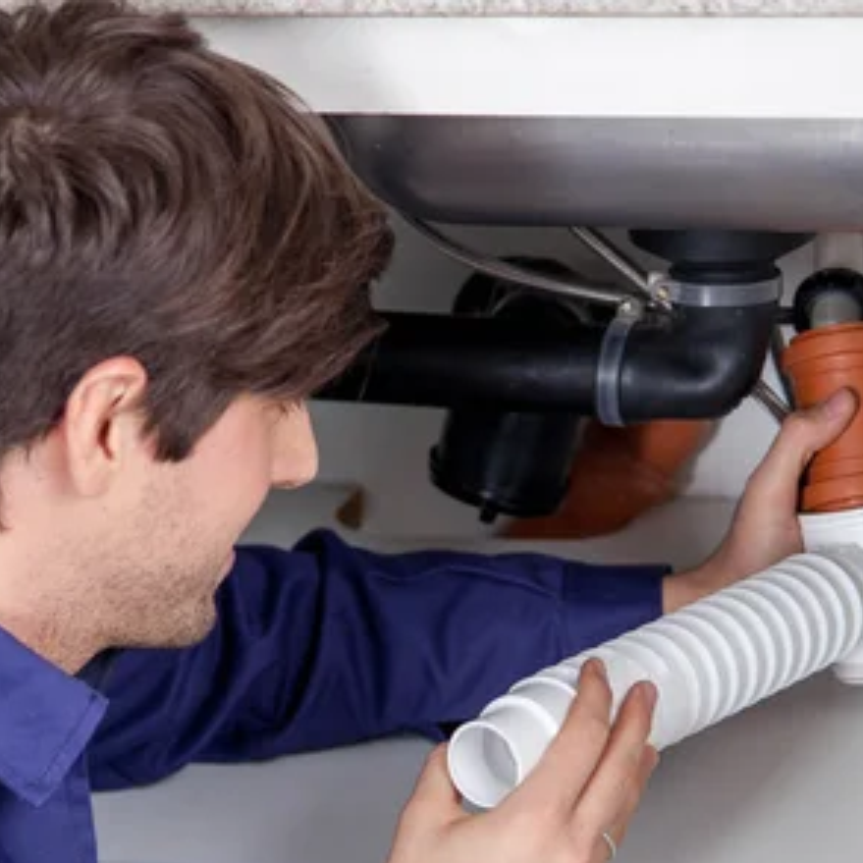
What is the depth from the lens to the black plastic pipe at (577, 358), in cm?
218.7
